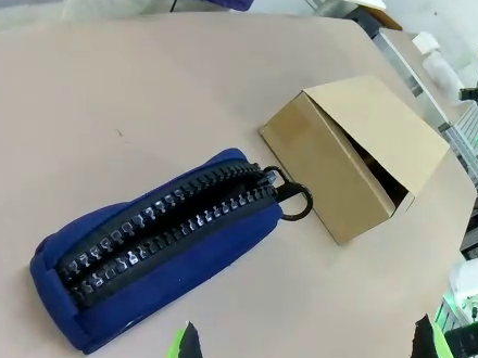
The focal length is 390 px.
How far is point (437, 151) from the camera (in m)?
0.57
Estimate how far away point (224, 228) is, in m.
0.28
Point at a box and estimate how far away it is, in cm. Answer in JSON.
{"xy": [348, 139], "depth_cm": 45.4}
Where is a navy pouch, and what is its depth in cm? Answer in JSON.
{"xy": [127, 258], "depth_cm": 22.7}
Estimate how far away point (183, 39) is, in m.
0.49
